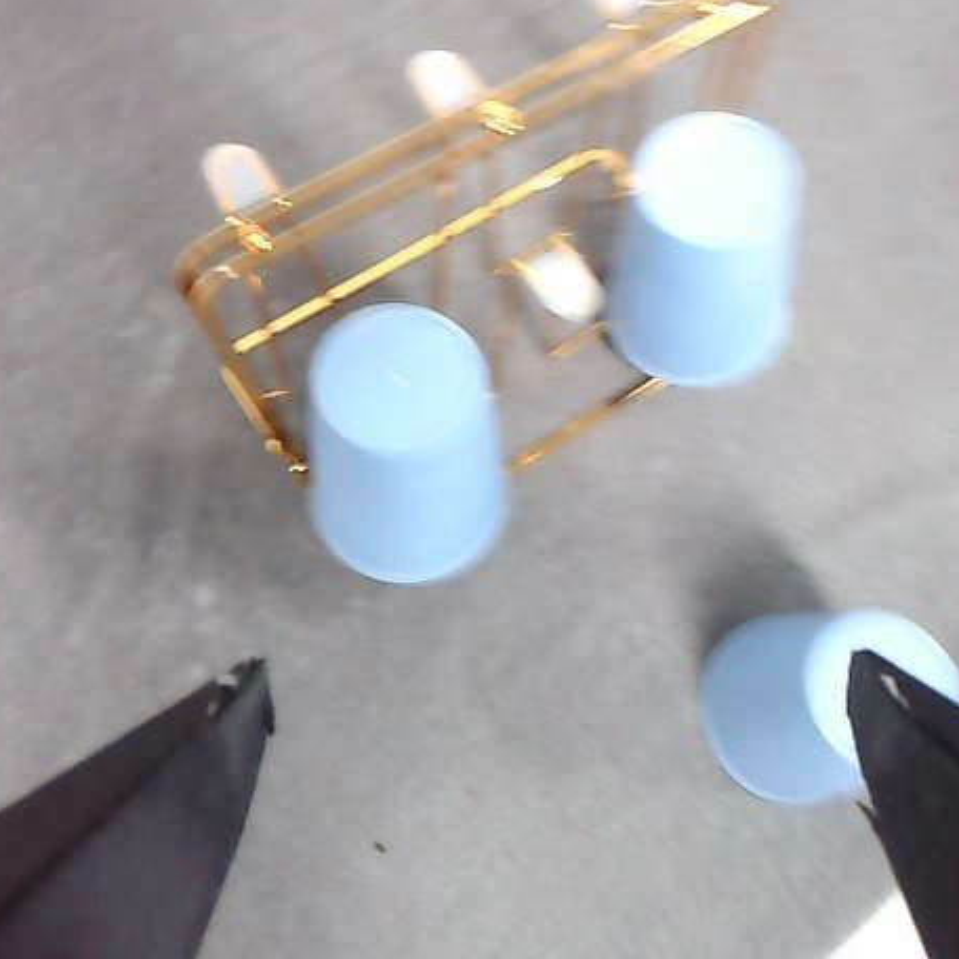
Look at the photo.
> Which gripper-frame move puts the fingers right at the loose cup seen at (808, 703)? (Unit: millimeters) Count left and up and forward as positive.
[-79, -113, 158]
